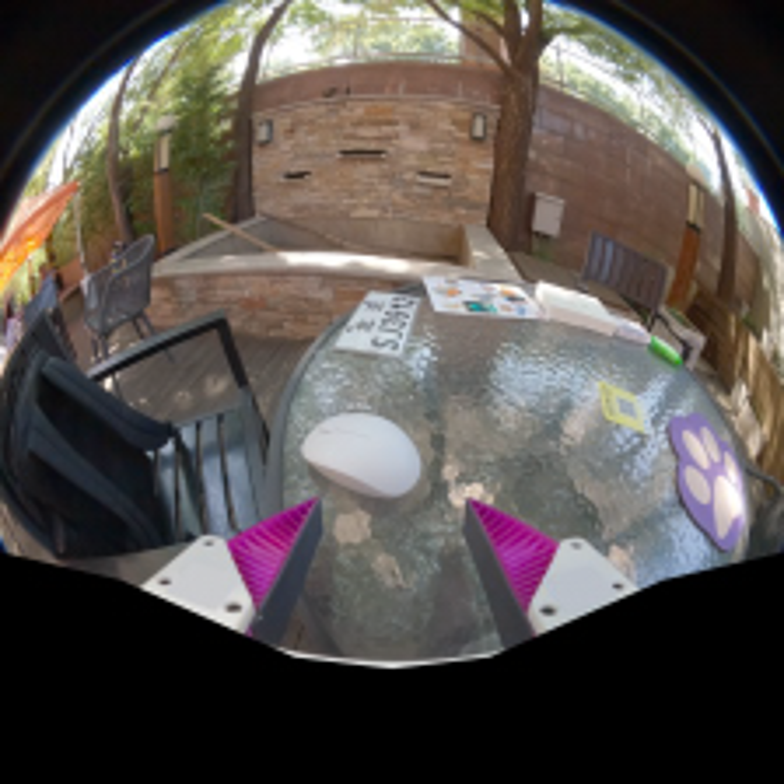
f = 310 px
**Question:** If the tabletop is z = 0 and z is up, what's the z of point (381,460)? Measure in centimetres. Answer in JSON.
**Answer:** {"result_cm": 3.1}

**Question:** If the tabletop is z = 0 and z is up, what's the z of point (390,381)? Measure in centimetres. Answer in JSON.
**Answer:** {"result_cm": 0.0}

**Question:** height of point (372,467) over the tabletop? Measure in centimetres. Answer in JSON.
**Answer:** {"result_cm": 3.0}

